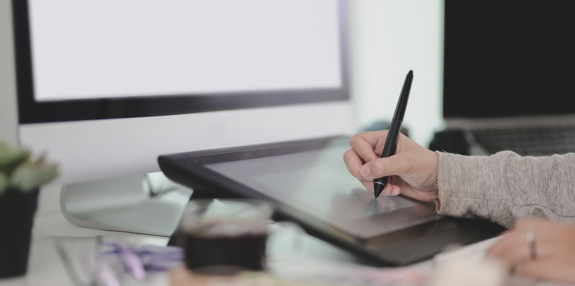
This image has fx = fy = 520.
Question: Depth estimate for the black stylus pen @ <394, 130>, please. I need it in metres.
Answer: 0.601 m

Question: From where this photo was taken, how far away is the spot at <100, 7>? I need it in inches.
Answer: 23.0 in

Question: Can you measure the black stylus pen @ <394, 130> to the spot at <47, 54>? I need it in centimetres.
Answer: 38.9 cm

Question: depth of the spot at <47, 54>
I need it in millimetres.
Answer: 556 mm

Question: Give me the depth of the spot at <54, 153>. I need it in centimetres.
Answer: 57.2 cm

